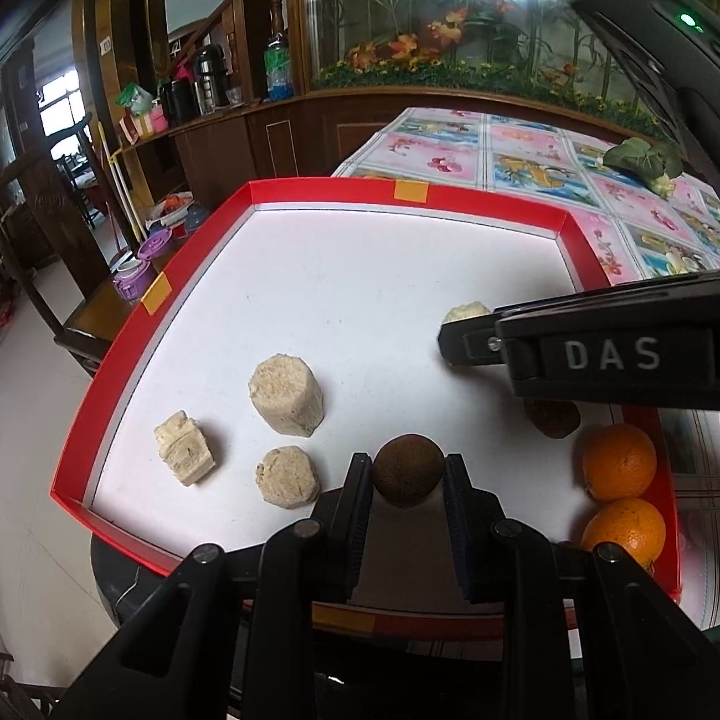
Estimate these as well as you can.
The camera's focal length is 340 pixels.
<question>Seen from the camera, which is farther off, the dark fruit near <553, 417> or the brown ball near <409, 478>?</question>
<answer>The dark fruit.</answer>
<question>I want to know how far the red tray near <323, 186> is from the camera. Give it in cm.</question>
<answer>23.0 centimeters.</answer>
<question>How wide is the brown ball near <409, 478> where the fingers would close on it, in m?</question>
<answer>0.026 meters.</answer>
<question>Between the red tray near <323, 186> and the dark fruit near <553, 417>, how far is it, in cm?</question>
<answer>22.8 centimeters.</answer>
